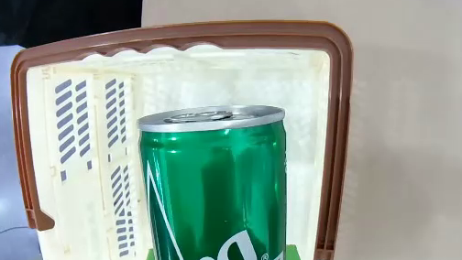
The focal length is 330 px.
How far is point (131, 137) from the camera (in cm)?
42.3
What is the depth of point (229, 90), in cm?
38.8
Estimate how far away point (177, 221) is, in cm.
10.1
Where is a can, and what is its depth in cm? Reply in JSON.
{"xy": [214, 160], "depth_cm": 9.5}
